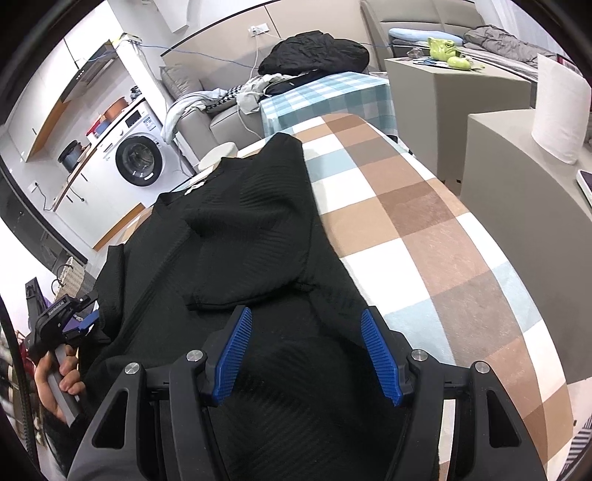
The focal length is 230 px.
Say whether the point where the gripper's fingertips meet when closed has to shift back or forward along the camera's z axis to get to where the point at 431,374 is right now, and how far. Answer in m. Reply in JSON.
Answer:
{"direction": "back", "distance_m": 0.067}

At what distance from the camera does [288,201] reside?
10.17 inches

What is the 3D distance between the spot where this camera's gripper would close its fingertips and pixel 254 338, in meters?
0.075

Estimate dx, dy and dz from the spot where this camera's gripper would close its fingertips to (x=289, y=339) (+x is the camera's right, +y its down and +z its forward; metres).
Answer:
(-0.014, 0.031, 0.043)

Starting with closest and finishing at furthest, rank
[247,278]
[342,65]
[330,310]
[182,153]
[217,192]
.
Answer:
1. [330,310]
2. [247,278]
3. [217,192]
4. [342,65]
5. [182,153]

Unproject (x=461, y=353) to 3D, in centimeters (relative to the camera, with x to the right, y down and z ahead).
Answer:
(11.7, 7.4, 12.9)

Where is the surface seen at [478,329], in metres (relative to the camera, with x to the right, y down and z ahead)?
(0.135, 0.059, 0.132)

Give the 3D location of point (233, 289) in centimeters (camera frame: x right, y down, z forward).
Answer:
(-7.1, 3.4, 21.2)

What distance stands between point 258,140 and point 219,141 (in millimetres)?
289

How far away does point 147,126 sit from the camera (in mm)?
1275

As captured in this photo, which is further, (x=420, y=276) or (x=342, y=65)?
(x=342, y=65)

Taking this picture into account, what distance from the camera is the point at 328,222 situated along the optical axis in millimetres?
249

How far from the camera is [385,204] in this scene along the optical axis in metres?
0.236

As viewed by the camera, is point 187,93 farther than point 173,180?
No

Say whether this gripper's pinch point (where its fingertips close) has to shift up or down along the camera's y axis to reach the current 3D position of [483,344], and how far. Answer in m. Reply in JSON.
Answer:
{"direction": "down", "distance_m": 0.032}

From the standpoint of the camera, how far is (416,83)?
0.485m

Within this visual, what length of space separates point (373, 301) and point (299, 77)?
153.1 centimetres

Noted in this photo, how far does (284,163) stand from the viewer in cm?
29.1

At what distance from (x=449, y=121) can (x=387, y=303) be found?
2.052 ft

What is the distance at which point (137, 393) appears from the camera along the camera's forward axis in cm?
4.9

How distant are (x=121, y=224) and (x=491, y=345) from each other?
2853 millimetres

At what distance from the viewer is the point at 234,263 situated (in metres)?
0.237

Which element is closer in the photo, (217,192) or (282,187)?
(282,187)

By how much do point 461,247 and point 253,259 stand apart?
0.679ft

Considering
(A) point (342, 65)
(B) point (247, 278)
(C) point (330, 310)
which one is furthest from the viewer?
(A) point (342, 65)

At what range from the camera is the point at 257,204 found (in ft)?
0.917

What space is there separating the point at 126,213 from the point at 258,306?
251.3cm
